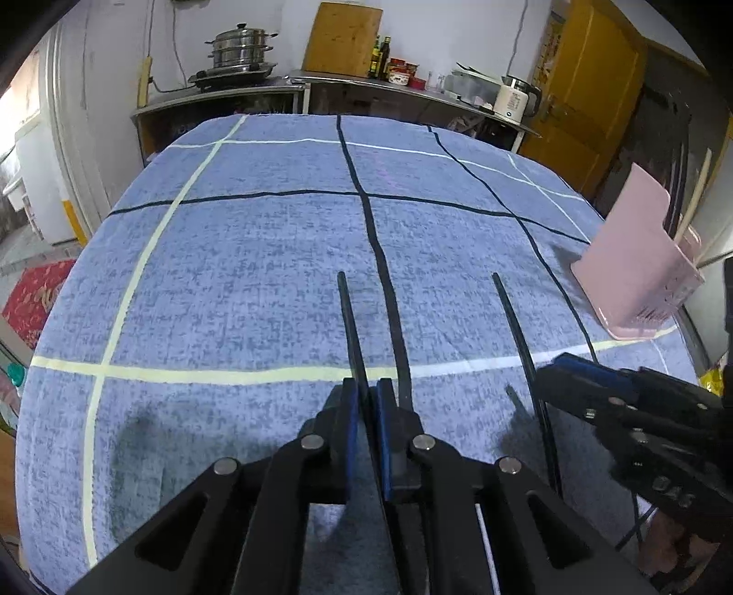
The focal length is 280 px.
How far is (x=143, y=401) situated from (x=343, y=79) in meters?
1.217

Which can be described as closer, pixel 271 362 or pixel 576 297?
pixel 271 362

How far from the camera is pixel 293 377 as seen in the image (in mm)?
124

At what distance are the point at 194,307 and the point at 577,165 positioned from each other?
6.650 ft

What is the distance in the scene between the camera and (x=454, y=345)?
15.1 centimetres

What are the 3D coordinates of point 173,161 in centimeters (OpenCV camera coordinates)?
(-22.3, -18.1, 24.1)

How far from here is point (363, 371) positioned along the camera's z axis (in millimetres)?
133

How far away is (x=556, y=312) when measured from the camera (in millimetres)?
185

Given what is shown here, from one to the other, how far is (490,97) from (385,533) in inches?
63.83

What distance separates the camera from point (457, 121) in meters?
1.195

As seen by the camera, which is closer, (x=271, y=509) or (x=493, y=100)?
(x=271, y=509)

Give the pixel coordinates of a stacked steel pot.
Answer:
[240,45]

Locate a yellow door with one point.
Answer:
(591, 91)

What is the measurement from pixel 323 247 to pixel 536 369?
0.158m

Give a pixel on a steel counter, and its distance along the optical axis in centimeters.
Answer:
[412, 91], 88.5 centimeters

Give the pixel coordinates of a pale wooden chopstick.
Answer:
(697, 192)

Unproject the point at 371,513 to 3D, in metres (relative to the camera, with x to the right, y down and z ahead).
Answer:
(0.003, 0.080, 0.093)

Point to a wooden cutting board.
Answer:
[343,37]

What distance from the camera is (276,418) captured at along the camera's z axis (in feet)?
0.366

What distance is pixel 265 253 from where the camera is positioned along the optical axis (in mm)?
168

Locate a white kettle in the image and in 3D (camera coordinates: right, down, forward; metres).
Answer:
[516, 99], at (0.690, -0.968, 0.846)

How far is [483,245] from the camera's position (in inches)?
8.52

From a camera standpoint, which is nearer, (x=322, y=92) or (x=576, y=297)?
(x=576, y=297)
